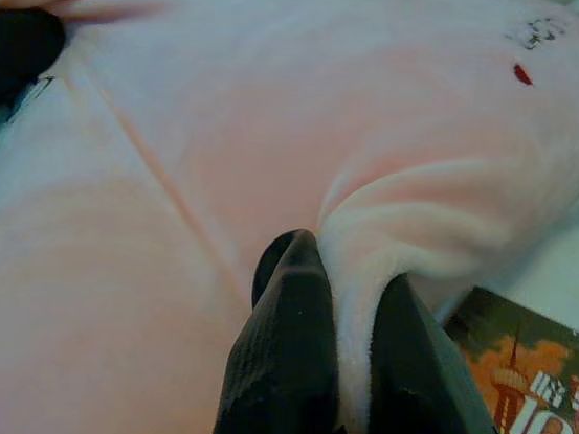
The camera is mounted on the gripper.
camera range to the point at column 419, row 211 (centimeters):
10
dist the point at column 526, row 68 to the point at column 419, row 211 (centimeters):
8
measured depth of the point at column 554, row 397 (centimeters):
23
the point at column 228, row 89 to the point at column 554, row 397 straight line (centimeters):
23
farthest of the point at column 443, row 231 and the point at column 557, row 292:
point at column 557, row 292
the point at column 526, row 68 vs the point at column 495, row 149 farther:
point at column 526, row 68
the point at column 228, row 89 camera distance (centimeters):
14
